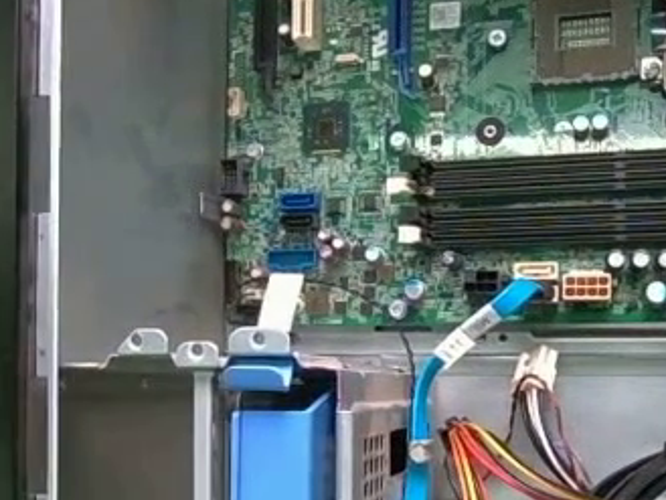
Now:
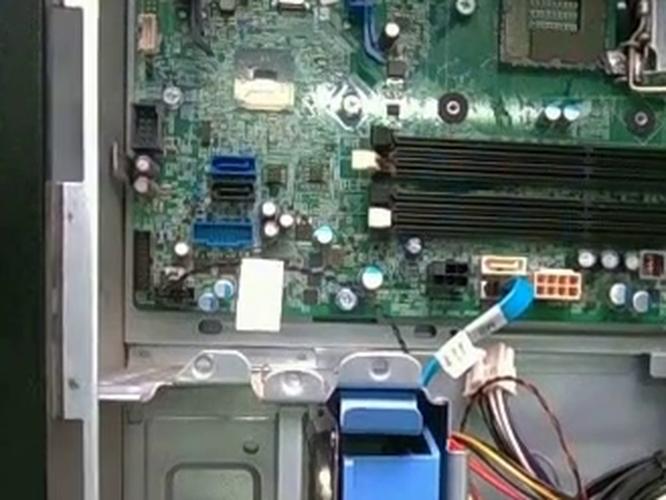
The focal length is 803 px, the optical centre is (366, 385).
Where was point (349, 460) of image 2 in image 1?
[236, 413]
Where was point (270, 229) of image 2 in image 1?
[324, 252]
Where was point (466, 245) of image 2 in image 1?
[506, 255]
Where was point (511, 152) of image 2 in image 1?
[541, 165]
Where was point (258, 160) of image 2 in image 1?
[320, 195]
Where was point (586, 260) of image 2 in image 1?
[615, 260]
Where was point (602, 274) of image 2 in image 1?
[643, 273]
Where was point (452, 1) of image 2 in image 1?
[486, 36]
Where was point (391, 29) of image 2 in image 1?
[424, 69]
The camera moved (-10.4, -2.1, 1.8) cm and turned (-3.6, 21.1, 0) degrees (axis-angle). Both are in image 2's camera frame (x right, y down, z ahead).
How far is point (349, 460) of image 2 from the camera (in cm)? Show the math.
Same point in image 1: (236, 413)
Lens distortion: small
With the camera's turn undone = (236, 413) rotated by (3.6, -21.1, 0) degrees = (-103, 362)
Disparity in x = -103 - 349 = -452 px
Pixels from centre = -103 - 366 = -469 px
Depth = (focal length × move right - pixels from centre × move ahead) / disparity = (803 × (-10.4) - (-469) × 1.8) / (-452) = (-8351.2 - (-844.2)) / (-452) = -7507 / (-452) = 16.6 cm
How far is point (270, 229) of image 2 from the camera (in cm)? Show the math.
Same point in image 1: (324, 252)
Lens distortion: small
With the camera's turn undone = (324, 252) rotated by (3.6, -21.1, 0) degrees = (4, 184)
Disparity in x = 4 - 270 = -266 px
Pixels from centre = 4 - 366 = -362 px
Depth = (focal length × move right - pixels from centre × move ahead) / disparity = (803 × (-10.4) - (-362) × 1.8) / (-266) = (-8351.2 - (-651.6)) / (-266) = -7699.6 / (-266) = 28.9 cm
